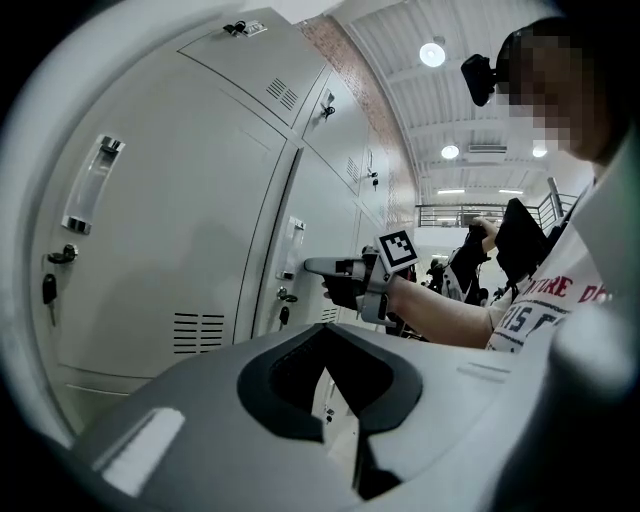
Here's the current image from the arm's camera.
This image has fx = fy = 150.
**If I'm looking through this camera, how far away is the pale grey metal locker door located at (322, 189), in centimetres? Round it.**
33 cm or so.

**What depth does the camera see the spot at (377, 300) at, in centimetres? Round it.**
Its depth is about 22 cm.

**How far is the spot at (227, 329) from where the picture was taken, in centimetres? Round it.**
Maybe 18 cm.

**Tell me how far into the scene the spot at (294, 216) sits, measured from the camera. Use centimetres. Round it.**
Maybe 27 cm.

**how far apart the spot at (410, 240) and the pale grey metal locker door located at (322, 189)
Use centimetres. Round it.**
About 22 cm apart.

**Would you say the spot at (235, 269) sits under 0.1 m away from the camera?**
no

